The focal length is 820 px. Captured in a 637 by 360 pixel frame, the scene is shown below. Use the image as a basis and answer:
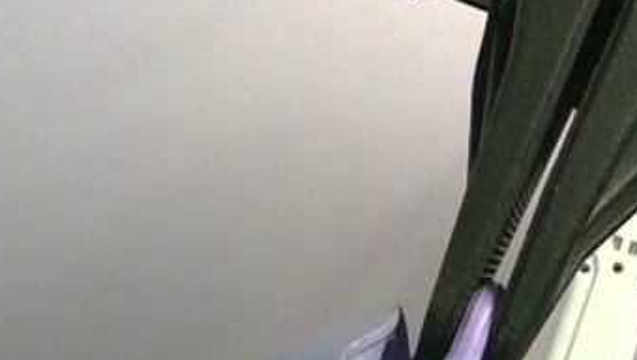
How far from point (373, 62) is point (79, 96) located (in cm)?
24.4

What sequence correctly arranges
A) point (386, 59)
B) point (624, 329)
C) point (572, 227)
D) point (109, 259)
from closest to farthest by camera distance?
point (572, 227) < point (624, 329) < point (386, 59) < point (109, 259)

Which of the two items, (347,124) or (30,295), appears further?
(30,295)

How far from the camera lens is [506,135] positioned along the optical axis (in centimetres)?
11.0

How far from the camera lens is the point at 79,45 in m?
0.728

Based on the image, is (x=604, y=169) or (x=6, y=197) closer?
(x=604, y=169)

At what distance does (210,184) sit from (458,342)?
62.4 centimetres

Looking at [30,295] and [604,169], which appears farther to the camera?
[30,295]

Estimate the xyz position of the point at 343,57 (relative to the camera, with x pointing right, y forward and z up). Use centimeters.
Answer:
(2.3, 69.1, 10.2)

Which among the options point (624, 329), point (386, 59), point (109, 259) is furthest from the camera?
point (109, 259)

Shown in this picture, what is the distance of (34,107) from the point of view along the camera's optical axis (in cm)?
74.1

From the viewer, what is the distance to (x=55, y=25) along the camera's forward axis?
28.75 inches

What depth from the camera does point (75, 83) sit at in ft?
2.403

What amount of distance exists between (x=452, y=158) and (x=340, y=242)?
12.0 centimetres

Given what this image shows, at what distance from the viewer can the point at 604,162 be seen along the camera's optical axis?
10.7cm

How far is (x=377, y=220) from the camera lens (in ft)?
2.299

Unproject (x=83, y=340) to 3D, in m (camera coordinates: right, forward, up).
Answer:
(-0.193, 0.754, -0.136)

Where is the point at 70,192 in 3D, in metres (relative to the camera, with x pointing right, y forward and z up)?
(-0.200, 0.743, -0.010)

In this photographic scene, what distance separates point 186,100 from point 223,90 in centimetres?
3.2

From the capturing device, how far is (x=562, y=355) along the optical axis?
1.379ft

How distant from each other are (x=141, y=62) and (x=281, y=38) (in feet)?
0.385

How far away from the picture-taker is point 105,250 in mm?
743

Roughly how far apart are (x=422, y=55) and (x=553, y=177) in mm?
584
